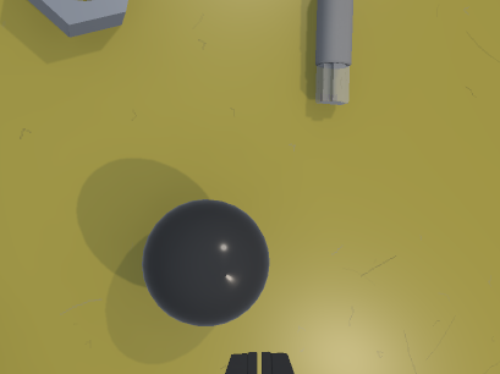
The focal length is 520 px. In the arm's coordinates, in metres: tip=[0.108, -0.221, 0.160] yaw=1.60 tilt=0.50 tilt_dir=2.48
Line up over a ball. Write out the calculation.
Ball: pixel (205, 263)
Spot straight below the gripper: (191, 293)
Gap right in the image ≈ 0.003 m
Gap up in the image ≈ 0.010 m
Image right, in the arm's axes = (cos(yaw), sin(yaw)) = (cos(1.60), sin(1.60)) = (-0.029, 1.000)
Image up, in the arm's axes = (-sin(yaw), cos(yaw)) = (-1.000, -0.029)
Move = gap right × image right + gap up × image up = 0.003 × (-0.029, 1.000) + 0.010 × (-1.000, -0.029) = (-0.010, 0.003) m
Goal = tip + move = (0.108, -0.221) + (-0.010, 0.003) = (0.098, -0.218) m
Distance to move = √((-0.010)² + 0.003²) = 0.010 m
Lined up before moving (within 0.02 m)? 0.010 < 0.02, so yes
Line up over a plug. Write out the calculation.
Plug: pixel (334, 40)
Spot straight below the gripper: (191, 293)
Gap right in the image ≈ 0.063 m
Gap up in the image ≈ 0.087 m
Image right, in the arm's axes = (cos(yaw), sin(yaw)) = (cos(1.60), sin(1.60)) = (-0.029, 1.000)
Image up, in the arm's axes = (-sin(yaw), cos(yaw)) = (-1.000, -0.029)
Move = gap right × image right + gap up × image up = 0.063 × (-0.029, 1.000) + 0.087 × (-1.000, -0.029) = (-0.089, 0.060) m
Goal = tip + move = (0.108, -0.221) + (-0.089, 0.060) = (0.019, -0.161) m
Distance to move = √((-0.089)² + 0.060²) = 0.107 m
Lined up before moving (within 0.02 m)? 0.107 ≥ 0.02, so no
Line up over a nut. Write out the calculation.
Nut: pixel (76, 11)
Spot straight below the gripper: (191, 293)
Gap right in the image ≈ -0.031 m
Gap up in the image ≈ 0.088 m
Image right, in the arm's axes = (cos(yaw), sin(yaw)) = (cos(1.60), sin(1.60)) = (-0.029, 1.000)
Image up, in the arm's axes = (-sin(yaw), cos(yaw)) = (-1.000, -0.029)
Move = gap right × image right + gap up × image up = -0.031 × (-0.029, 1.000) + 0.088 × (-1.000, -0.029) = (-0.087, -0.034) m
Goal = tip + move = (0.108, -0.221) + (-0.087, -0.034) = (0.021, -0.255) m
Distance to move = √((-0.087)² + (-0.034)²) = 0.093 m
Lined up before moving (within 0.02 m)? 0.093 ≥ 0.02, so no
